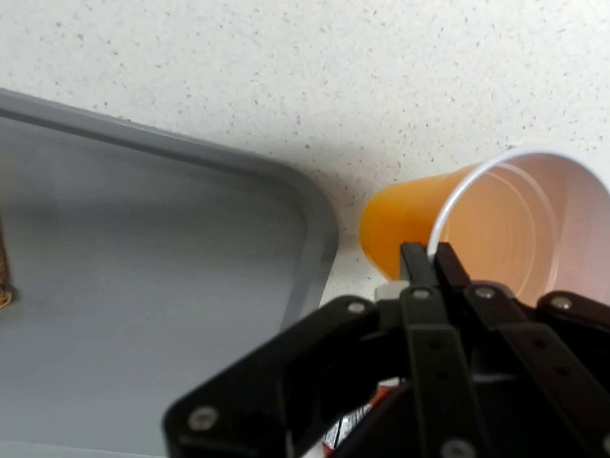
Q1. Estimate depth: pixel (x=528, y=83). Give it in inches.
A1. about 11.9in

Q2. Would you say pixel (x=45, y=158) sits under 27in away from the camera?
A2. yes

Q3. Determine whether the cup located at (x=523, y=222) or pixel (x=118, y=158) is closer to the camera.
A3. the cup located at (x=523, y=222)

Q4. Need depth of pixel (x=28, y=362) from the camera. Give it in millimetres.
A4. about 363mm

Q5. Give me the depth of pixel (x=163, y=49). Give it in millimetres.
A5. about 285mm

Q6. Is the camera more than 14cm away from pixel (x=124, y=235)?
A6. yes

